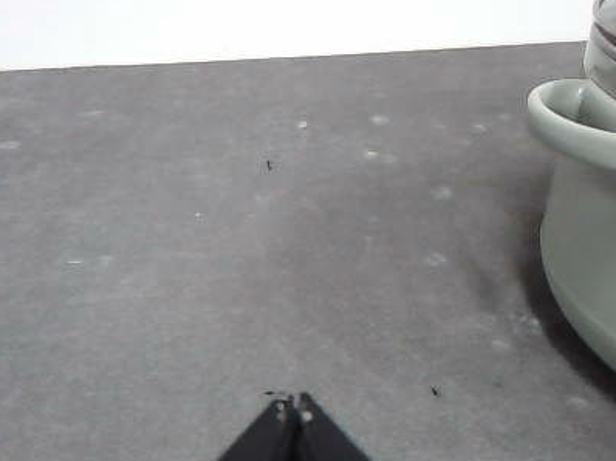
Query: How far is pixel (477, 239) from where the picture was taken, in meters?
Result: Approx. 0.425 m.
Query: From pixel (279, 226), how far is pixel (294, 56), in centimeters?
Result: Approx. 38.7 cm.
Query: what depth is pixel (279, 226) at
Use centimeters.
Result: Approx. 44.6 cm.
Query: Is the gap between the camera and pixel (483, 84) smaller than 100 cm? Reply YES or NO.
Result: YES.
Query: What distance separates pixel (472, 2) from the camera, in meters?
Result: Approx. 0.768 m.
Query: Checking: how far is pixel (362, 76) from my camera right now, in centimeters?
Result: Approx. 71.1 cm.
